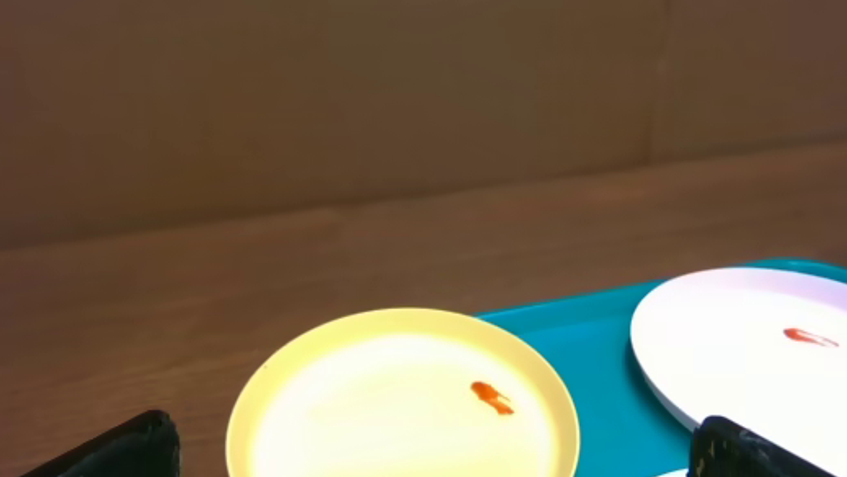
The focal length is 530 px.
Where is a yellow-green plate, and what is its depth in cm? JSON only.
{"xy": [405, 427], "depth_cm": 30.7}
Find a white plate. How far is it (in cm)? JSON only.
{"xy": [800, 371], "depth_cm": 31.8}
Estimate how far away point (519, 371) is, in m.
0.33
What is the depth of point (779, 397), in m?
0.30
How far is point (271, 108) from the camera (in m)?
0.55
